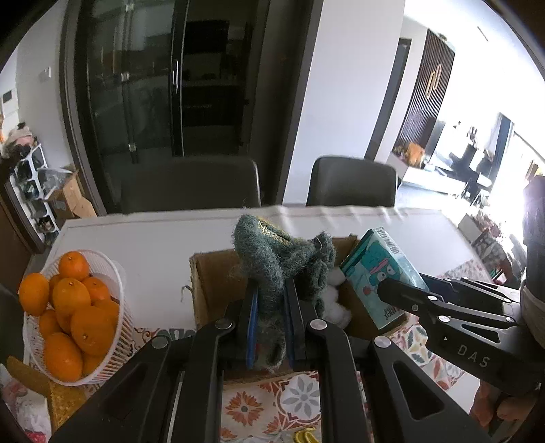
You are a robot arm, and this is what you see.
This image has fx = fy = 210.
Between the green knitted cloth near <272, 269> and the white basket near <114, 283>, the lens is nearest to the green knitted cloth.
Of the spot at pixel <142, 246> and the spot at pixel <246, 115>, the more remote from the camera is the spot at pixel <246, 115>.
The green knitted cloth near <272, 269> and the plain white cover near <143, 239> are 42 cm apart.
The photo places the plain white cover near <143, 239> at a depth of 42 cm.
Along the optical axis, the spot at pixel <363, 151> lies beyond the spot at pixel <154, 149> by 23 cm.
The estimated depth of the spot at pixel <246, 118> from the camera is 132 cm.
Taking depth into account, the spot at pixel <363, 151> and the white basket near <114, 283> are 166 cm apart.
